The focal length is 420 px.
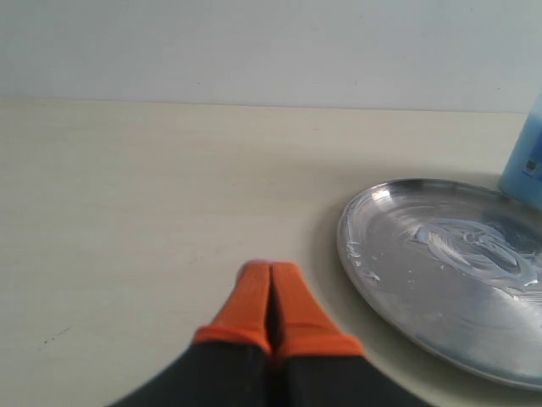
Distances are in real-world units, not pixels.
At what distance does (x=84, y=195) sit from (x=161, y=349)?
21.4 cm

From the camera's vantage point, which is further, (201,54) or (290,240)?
(201,54)

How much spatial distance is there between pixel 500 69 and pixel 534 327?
1.640 feet

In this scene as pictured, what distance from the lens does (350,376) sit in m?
0.067

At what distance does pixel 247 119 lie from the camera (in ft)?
2.045

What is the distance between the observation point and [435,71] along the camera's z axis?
676 millimetres

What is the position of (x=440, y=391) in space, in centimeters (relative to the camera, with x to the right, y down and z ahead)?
(11.4, 13.7, 27.9)

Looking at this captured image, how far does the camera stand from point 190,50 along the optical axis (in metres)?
0.613

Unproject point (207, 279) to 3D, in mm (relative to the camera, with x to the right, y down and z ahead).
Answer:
(-51, 79, 348)

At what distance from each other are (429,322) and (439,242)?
107mm

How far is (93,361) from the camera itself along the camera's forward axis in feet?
0.922

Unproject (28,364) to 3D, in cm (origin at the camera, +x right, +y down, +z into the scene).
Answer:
(-15.8, 11.8, 27.6)

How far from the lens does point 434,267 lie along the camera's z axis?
37.2 cm

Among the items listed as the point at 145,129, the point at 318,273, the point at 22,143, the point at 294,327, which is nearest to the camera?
the point at 294,327

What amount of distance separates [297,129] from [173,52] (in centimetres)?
21.4

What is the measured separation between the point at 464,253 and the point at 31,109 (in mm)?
584

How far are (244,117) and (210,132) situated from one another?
7.4 cm

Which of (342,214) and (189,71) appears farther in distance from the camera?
(189,71)

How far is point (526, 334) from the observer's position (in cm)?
31.8

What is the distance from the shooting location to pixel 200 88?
647 mm

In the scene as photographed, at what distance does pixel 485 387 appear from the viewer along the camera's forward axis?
28.3cm

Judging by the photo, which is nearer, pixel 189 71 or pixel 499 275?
pixel 499 275

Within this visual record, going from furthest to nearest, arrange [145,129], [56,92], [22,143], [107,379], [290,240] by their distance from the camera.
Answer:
[56,92] > [145,129] > [22,143] > [290,240] > [107,379]
